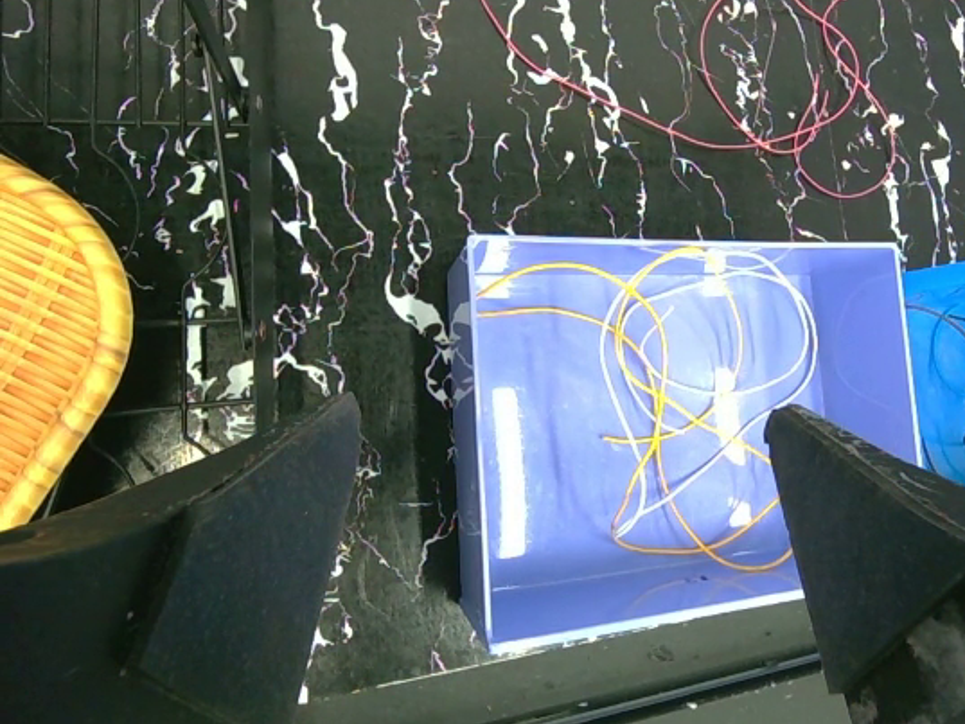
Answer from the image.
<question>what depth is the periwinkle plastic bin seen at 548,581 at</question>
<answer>around 35.1 centimetres</answer>
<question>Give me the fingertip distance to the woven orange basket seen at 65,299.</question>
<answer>around 21.0 centimetres</answer>
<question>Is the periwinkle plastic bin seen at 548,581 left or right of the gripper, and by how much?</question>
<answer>left by 1.3 centimetres</answer>
